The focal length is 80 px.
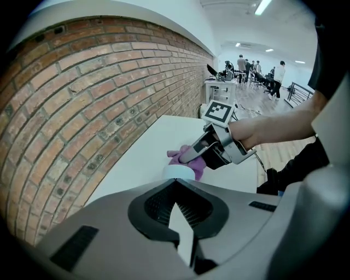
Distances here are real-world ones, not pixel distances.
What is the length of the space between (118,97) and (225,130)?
45.4cm

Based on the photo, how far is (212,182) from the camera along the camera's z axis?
259 mm

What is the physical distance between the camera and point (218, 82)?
4.154 ft

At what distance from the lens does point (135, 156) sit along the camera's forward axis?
402 mm

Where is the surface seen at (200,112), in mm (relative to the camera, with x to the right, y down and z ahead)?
(487, -516, 1491)

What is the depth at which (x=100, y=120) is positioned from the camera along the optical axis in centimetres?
28.7

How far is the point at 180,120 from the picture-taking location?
1.797ft

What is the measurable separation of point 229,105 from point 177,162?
0.648 feet

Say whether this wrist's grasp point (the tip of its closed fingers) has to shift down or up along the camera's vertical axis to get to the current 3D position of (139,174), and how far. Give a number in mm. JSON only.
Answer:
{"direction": "down", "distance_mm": 100}

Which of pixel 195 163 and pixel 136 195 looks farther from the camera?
pixel 195 163

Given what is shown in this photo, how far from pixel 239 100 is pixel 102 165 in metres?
3.54

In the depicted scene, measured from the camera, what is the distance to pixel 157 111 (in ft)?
1.92

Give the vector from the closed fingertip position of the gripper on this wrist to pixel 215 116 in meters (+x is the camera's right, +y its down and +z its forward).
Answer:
(0.087, -0.106, 0.066)

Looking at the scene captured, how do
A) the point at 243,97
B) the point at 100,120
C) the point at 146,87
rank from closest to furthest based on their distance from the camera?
the point at 100,120
the point at 146,87
the point at 243,97

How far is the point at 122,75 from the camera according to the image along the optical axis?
1.012 ft

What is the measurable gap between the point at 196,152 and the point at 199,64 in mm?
1774

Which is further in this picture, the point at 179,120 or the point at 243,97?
the point at 243,97

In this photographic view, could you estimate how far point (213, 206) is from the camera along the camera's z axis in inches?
1.91

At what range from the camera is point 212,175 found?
0.915ft

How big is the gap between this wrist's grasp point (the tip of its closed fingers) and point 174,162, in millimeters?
116

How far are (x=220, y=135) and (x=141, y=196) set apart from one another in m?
0.17

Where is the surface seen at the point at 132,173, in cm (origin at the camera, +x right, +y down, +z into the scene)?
(-19.1, 15.5, 33.7)

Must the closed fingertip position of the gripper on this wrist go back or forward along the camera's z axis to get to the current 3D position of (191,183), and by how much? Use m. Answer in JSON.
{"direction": "back", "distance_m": 0.020}

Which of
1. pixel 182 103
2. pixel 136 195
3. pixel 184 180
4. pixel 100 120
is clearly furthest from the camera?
pixel 182 103

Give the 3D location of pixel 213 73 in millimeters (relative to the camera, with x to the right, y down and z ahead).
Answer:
(776, -1311, 1312)

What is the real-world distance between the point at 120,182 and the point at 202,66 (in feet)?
7.02

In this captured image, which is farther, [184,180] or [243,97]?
[243,97]
